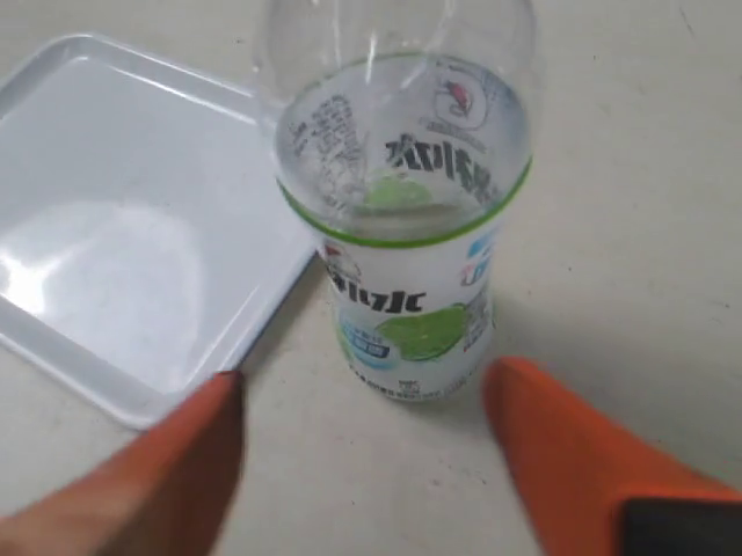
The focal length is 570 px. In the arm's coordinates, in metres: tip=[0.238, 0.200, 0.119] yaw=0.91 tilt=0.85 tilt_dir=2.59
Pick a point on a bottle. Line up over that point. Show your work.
Bottle: pixel (406, 232)
Going straight down, the gripper lands at: (403, 489)
Error right in the image ~ 0.007 m
Error up in the image ~ 0.048 m
Image right, in the arm's axes = (cos(yaw), sin(yaw)) = (cos(0.91), sin(0.91)) = (0.614, 0.790)
Image up, in the arm's axes = (-sin(yaw), cos(yaw)) = (-0.790, 0.614)
Move = error right * image right + error up * image up = 0.007 * (0.614, 0.790) + 0.048 * (-0.790, 0.614) = (-0.034, 0.035) m
New position = tip + move = (0.238, 0.200) + (-0.034, 0.035) = (0.204, 0.235) m
Distance to move = sqrt((-0.034)**2 + 0.035**2) = 0.049 m
Lined up before moving (within 0.02 m)? 0.049 >= 0.02, so no
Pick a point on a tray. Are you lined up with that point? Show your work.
Tray: pixel (70, 313)
Going straight down, the gripper lands at: (403, 489)
Error right in the image ~ -0.177 m
Error up in the image ~ 0.087 m
Image right, in the arm's axes = (cos(yaw), sin(yaw)) = (cos(0.91), sin(0.91)) = (0.614, 0.790)
Image up, in the arm's axes = (-sin(yaw), cos(yaw)) = (-0.790, 0.614)
Move = error right * image right + error up * image up = -0.177 * (0.614, 0.790) + 0.087 * (-0.790, 0.614) = (-0.177, -0.086) m
New position = tip + move = (0.238, 0.200) + (-0.177, -0.086) = (0.061, 0.114) m
Distance to move = sqrt((-0.177)**2 + (-0.086)**2) = 0.197 m
Lined up (within 0.02 m)? 0.197 >= 0.02, so no
